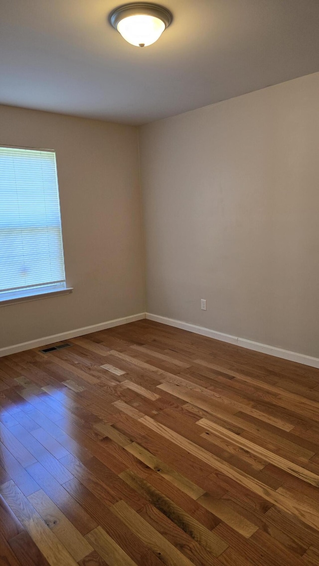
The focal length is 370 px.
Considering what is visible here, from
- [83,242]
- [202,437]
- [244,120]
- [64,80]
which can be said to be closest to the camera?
[202,437]

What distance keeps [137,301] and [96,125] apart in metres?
2.21

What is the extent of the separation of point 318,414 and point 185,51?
102 inches

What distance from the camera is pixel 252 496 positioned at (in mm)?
1823

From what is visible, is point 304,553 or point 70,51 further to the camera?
point 70,51

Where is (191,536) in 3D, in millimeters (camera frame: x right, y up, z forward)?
(135, -1087, 1603)

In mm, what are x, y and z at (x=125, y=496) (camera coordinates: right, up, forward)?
(-166, -1055, 1853)

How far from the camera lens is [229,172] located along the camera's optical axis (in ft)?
12.2

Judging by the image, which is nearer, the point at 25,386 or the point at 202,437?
the point at 202,437

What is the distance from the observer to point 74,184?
13.6 feet

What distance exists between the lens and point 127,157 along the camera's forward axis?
461cm

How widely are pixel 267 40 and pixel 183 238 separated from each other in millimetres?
2255

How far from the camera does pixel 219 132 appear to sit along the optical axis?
3742 mm

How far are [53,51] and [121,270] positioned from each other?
2684mm

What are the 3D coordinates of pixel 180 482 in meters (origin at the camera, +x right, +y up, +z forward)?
(0.11, -1.03, 1.93)

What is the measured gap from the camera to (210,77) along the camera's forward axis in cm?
300

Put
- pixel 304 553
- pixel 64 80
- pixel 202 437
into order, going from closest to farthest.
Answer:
1. pixel 304 553
2. pixel 202 437
3. pixel 64 80

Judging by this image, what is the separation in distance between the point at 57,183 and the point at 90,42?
74.3 inches

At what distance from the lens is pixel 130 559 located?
1.51 meters

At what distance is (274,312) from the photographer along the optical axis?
353 cm

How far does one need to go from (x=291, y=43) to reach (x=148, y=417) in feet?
8.62

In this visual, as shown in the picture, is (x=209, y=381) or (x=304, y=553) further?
(x=209, y=381)

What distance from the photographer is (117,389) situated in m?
3.00
